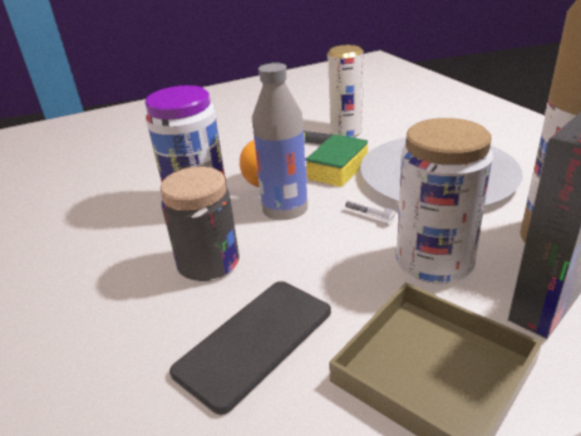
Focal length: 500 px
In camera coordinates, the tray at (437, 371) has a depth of 0.411 meters.
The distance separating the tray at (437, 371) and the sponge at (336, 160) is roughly 0.333 meters.
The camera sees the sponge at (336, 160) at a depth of 0.669 meters.
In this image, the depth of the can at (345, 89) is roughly 0.757 meters.
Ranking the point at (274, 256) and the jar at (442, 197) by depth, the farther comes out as the point at (274, 256).
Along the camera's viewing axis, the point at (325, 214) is 0.624 meters out.
